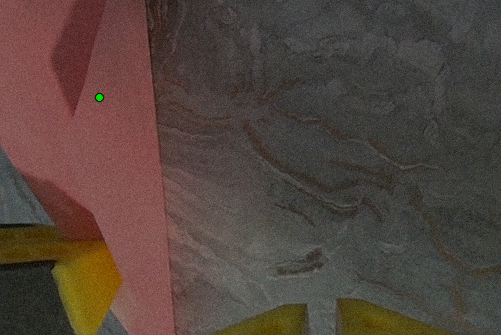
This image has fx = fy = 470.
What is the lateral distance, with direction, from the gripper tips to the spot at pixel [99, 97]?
9.0 cm left
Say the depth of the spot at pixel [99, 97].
19.1 cm
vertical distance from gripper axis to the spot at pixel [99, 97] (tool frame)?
0.8 cm up
